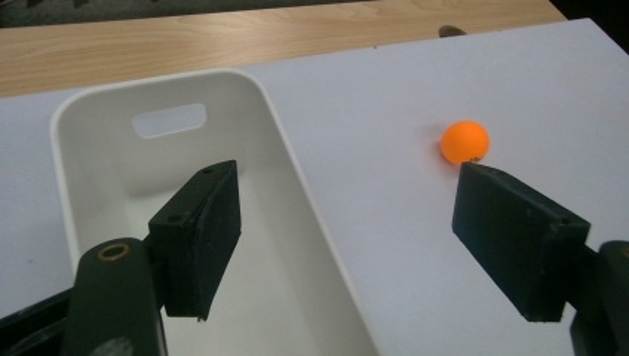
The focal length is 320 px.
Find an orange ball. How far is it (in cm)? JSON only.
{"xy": [463, 144], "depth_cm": 27.7}
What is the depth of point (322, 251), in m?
0.149
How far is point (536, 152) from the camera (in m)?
0.334
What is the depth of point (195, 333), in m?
0.196
